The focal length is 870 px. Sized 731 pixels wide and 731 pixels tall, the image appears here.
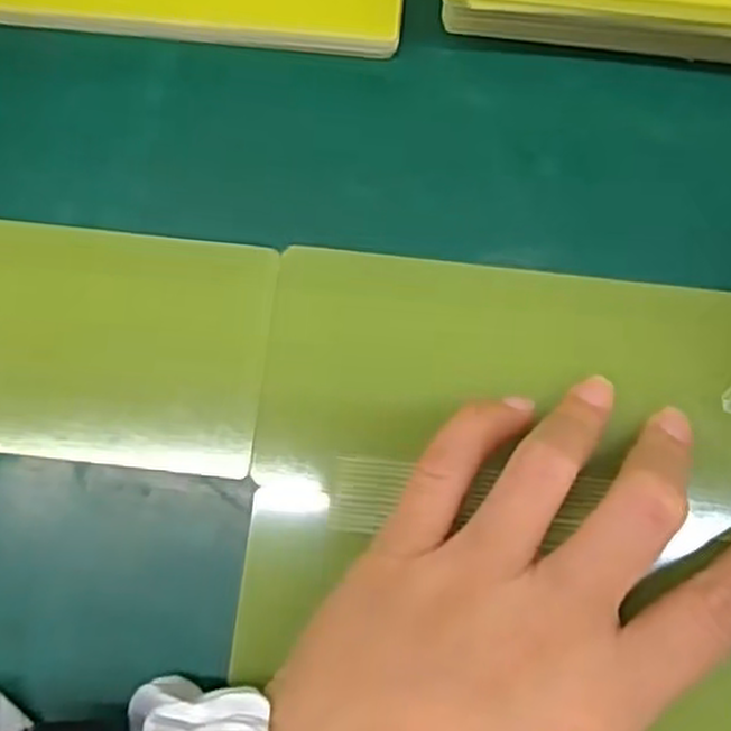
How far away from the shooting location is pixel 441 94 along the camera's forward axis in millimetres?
265

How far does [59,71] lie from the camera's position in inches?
10.48

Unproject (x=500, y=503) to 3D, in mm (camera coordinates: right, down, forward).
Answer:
(33, 32, 217)

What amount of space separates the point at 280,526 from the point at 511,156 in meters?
0.128

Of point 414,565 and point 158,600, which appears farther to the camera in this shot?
point 158,600

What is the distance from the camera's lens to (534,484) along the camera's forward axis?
213 mm

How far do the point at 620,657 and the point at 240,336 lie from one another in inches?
5.03

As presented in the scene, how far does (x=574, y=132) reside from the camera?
0.262 meters

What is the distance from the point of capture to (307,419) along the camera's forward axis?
0.823 ft

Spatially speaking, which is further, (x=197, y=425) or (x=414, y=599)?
(x=197, y=425)

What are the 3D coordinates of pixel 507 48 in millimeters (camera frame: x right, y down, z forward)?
(46, -103, 268)

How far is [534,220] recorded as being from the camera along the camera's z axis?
25.8 centimetres

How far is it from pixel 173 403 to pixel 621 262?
0.444ft

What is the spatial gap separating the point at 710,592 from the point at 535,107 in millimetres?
146

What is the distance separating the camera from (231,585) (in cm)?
24.3

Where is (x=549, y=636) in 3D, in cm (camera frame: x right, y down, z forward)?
(4.2, 6.0, 20.8)

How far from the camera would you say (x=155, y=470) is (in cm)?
24.7

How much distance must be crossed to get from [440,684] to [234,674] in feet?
0.206

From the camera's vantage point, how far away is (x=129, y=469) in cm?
24.6

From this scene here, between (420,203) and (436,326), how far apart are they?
38mm
